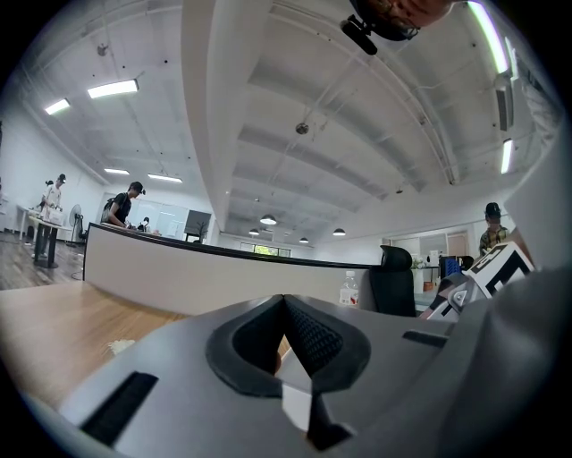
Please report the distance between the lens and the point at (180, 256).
42 centimeters
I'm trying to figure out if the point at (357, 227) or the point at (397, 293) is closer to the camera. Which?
the point at (397, 293)
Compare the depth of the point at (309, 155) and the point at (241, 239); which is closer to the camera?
the point at (309, 155)
